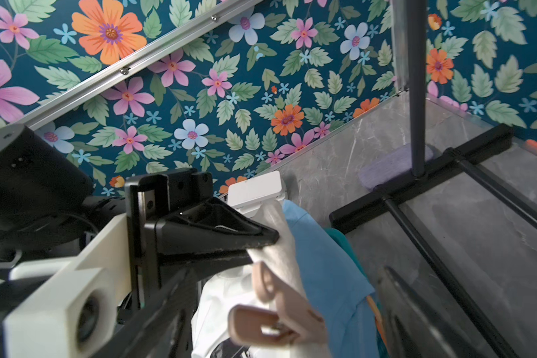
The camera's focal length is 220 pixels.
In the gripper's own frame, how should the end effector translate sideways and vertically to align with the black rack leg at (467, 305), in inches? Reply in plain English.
To line the gripper up with the black rack leg at (467, 305) in its own frame, it should move 10.0 inches right and 8.8 inches down.
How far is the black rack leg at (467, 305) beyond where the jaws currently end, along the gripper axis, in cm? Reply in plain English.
In the pointing direction, the distance still to close between the jaws and the black rack leg at (467, 305) is 12.7 centimetres.
